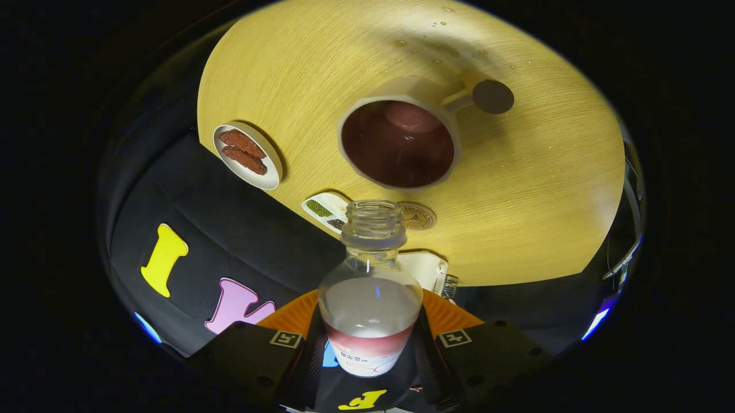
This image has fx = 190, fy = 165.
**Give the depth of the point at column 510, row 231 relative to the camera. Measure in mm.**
295

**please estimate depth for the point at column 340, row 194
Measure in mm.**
378

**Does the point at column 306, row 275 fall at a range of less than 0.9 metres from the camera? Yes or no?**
yes

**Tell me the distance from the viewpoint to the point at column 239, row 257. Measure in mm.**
493

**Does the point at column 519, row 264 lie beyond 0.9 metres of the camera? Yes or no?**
no

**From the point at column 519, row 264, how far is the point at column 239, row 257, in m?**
0.874

